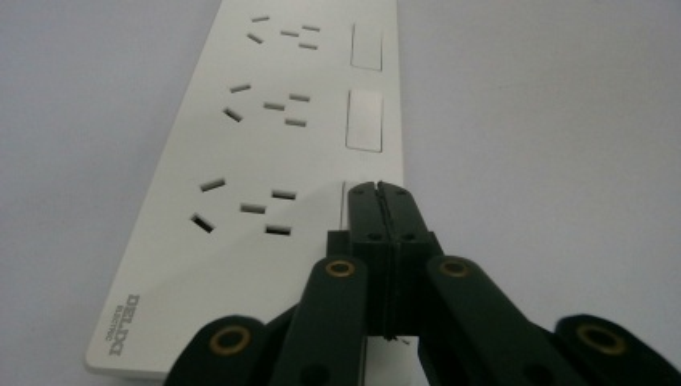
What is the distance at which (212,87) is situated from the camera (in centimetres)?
13.4

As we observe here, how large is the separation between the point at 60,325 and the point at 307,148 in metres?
0.098

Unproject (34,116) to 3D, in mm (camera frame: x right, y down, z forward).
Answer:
(-128, -32, 145)

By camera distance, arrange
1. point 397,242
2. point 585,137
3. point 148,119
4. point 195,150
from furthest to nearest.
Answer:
point 585,137
point 148,119
point 195,150
point 397,242

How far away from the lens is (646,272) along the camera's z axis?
151 mm

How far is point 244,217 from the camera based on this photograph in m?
0.110

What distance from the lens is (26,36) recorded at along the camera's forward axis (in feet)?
0.543

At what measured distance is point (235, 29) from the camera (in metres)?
0.152

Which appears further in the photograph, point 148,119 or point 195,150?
point 148,119

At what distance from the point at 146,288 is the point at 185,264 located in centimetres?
1.1

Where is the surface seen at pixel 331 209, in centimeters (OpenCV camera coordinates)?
(-0.3, 0.5, 11.6)

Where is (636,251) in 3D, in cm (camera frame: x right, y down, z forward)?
(13.3, 2.6, 15.6)

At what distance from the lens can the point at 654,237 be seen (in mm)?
161

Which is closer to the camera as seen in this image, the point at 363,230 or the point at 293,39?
the point at 363,230

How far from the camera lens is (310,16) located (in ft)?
0.537

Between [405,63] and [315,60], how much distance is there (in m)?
0.067

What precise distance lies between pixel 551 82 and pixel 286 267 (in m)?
0.195

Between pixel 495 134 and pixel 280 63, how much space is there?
11.2 centimetres

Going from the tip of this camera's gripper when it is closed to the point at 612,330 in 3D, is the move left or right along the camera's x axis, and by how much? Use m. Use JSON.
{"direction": "right", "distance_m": 0.036}

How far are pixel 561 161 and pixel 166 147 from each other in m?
0.181

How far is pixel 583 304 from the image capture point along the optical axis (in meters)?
0.139

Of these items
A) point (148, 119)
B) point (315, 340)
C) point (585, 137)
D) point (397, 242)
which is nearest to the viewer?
point (315, 340)

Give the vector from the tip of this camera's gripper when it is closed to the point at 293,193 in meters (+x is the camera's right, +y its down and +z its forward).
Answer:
(-0.026, -0.007, 0.004)

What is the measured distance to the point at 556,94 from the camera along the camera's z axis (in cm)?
20.1

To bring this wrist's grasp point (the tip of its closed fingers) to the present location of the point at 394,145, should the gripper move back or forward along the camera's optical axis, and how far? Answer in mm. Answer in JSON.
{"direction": "forward", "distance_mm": 20}

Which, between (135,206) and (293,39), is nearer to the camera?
(135,206)

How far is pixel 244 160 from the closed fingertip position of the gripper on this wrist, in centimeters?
4.7
